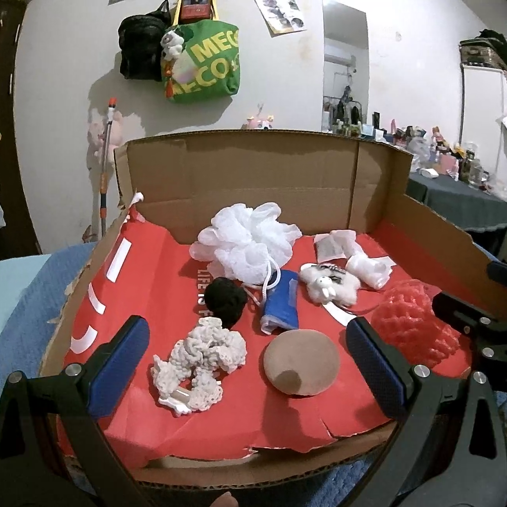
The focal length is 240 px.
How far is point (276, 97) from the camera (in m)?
0.991
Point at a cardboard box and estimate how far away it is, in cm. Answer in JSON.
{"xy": [268, 176], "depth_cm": 27.1}
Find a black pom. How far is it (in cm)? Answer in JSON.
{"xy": [227, 299], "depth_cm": 18.1}
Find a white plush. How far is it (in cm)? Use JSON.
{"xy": [330, 288], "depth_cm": 20.2}
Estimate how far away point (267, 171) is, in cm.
26.8
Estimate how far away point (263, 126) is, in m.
0.991
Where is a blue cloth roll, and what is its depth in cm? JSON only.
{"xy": [281, 303], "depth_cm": 18.4}
